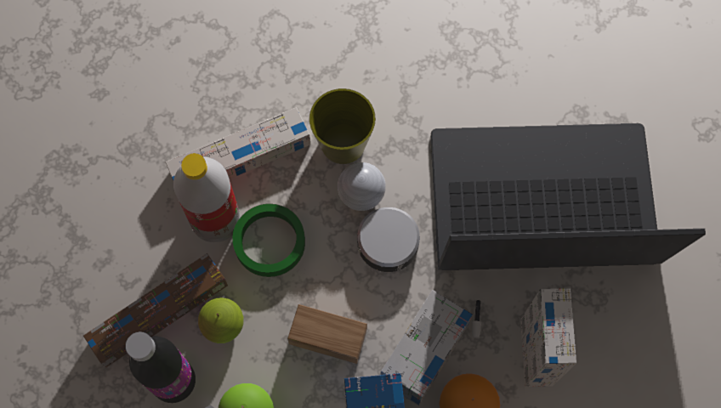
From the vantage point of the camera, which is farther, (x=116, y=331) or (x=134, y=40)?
(x=134, y=40)

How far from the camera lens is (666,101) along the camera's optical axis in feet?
5.05

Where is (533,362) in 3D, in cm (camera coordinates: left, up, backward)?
(-21.7, -19.9, -133.3)

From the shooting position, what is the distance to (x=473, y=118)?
1530 millimetres

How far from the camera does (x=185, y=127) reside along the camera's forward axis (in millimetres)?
1525

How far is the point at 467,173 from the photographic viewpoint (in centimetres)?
149.0

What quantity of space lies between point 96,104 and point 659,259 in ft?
2.69

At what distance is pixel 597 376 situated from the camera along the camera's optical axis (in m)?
1.41

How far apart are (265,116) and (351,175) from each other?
0.18 m

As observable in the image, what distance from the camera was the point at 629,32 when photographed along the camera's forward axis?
5.173 ft

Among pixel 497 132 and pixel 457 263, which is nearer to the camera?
pixel 457 263

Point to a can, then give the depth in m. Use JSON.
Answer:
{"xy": [388, 239], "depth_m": 1.434}

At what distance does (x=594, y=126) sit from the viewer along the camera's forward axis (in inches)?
59.61

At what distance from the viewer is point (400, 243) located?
4.697 feet

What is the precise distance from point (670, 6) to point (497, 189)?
40.4cm

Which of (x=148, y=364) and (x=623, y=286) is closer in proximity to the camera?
(x=148, y=364)

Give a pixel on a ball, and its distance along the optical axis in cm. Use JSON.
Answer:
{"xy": [361, 186], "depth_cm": 142.7}

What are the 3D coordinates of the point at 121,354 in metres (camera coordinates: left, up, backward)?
(0.316, -0.198, -1.401)

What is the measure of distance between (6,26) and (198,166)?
0.49 metres
